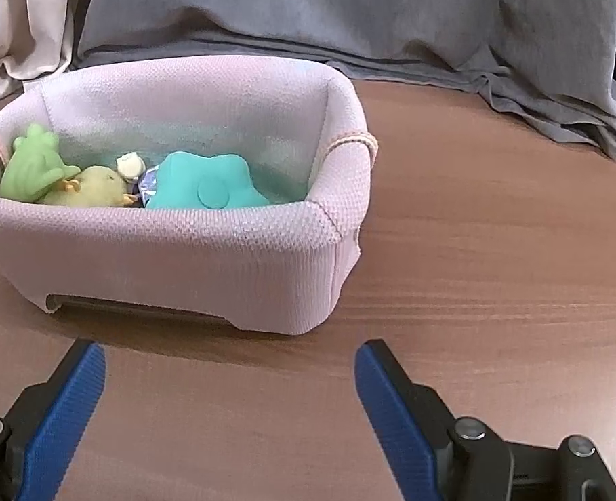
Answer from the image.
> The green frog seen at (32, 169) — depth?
19.2 centimeters.
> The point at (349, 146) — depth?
18.6 centimeters.
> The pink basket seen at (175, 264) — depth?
17.7 centimeters.
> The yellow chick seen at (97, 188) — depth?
23.1 centimeters.
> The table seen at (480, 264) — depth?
29.3 centimeters.
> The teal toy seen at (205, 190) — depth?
24.0 centimeters.
